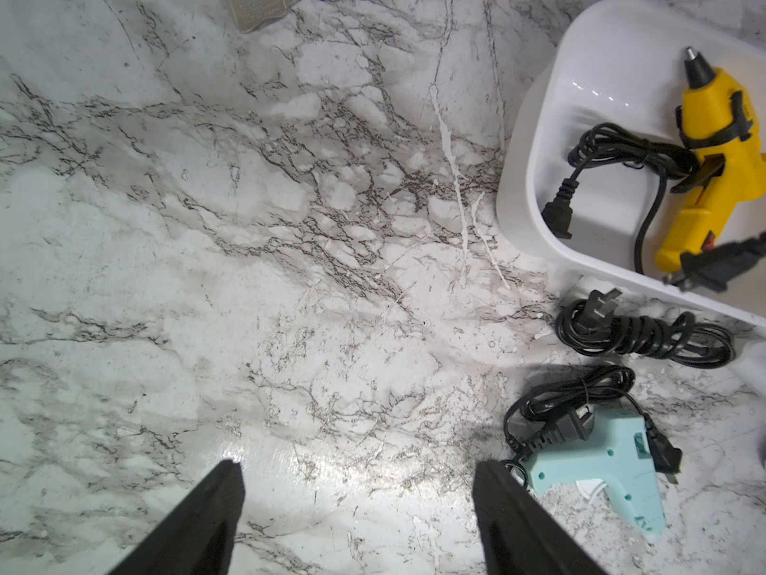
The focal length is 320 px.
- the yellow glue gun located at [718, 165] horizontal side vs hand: right
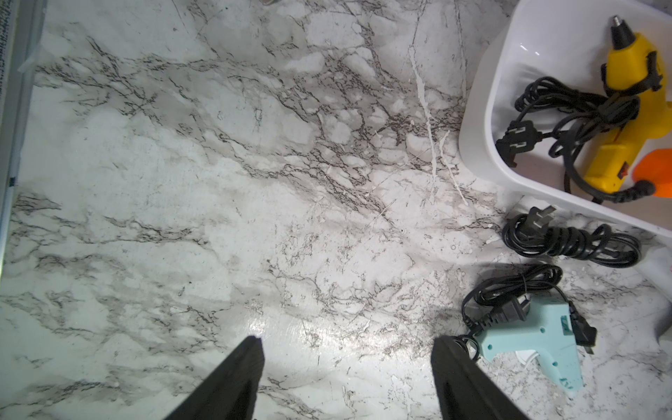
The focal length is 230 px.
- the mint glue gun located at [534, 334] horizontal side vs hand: right
